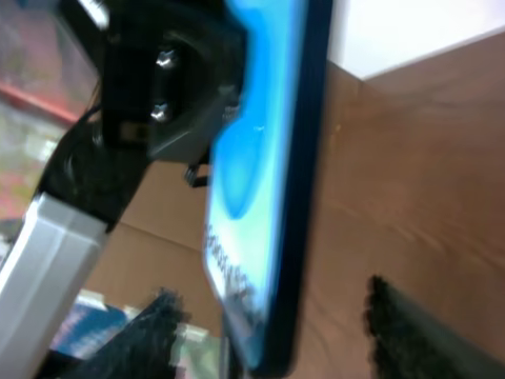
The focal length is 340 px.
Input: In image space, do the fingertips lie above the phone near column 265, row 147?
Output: No.
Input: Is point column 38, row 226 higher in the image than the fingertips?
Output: Yes.
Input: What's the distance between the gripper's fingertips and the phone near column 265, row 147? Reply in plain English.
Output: That's about 49mm.
